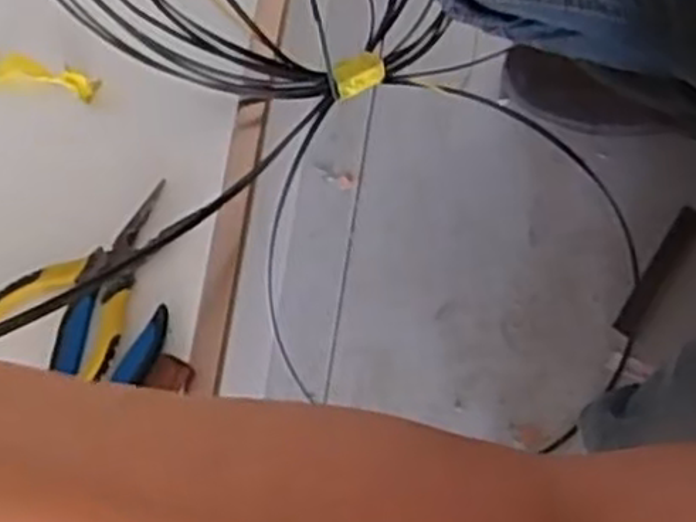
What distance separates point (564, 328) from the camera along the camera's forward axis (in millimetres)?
754

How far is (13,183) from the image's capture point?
1.980 feet

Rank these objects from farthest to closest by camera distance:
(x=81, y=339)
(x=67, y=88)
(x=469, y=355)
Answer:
(x=469, y=355)
(x=67, y=88)
(x=81, y=339)

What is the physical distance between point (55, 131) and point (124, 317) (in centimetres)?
14.3

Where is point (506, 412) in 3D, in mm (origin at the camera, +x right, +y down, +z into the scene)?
(126, 120, 741)

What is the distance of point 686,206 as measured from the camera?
2.501 ft

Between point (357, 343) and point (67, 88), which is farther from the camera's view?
point (357, 343)

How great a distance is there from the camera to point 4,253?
589mm

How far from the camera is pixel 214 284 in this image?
59.6 cm

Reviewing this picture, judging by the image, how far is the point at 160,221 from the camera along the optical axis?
589mm

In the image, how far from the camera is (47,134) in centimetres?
61.8

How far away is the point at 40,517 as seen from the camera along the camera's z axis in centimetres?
23.6

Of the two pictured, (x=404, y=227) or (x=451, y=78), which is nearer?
(x=451, y=78)

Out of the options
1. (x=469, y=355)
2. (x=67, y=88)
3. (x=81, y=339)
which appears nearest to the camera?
(x=81, y=339)

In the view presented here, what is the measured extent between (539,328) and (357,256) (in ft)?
0.529

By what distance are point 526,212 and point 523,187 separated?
0.021m

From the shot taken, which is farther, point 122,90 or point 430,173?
point 430,173

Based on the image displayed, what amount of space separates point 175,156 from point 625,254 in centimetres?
37.9

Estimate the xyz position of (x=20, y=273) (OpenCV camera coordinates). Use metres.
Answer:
(-0.206, 0.008, 0.587)

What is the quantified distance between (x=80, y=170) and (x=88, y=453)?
398 mm

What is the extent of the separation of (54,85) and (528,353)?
0.414m

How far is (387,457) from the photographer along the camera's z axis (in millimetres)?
291

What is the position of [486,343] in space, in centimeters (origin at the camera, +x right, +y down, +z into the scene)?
(11.3, 6.7, 75.8)
